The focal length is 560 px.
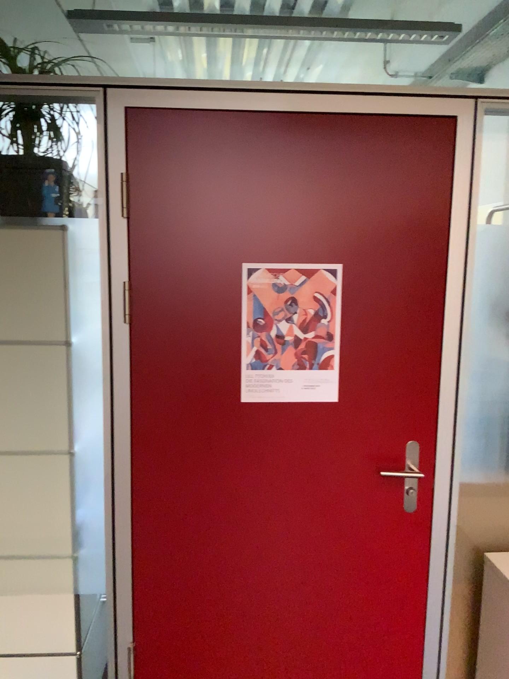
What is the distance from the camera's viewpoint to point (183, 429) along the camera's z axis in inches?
67.0

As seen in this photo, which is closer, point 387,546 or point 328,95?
point 328,95

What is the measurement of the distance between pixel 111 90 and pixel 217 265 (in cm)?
56

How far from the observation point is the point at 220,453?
1719 millimetres

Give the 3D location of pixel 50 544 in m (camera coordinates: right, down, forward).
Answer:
(-0.66, 0.69, 1.83)

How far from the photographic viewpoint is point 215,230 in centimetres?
163

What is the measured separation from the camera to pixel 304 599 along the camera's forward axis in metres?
1.80

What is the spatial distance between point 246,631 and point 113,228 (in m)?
1.32

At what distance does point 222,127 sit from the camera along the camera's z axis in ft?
5.22

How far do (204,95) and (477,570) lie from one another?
176 cm

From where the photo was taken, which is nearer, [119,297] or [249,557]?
[119,297]

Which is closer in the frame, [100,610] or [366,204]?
[366,204]

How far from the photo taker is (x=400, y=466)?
5.81ft

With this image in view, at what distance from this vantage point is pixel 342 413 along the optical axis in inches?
68.2

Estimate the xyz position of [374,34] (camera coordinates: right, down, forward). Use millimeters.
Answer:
(550, -1359, 2576)

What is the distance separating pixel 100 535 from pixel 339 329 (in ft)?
3.33

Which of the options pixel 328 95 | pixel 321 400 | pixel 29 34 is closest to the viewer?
pixel 328 95

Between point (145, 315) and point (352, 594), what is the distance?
3.62 feet

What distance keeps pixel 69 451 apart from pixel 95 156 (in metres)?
0.91

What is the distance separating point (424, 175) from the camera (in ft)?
5.44

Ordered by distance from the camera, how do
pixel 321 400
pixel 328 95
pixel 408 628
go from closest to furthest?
pixel 328 95 < pixel 321 400 < pixel 408 628

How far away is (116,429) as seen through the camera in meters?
1.69

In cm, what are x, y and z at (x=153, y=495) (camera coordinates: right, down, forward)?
(-30, 50, 172)
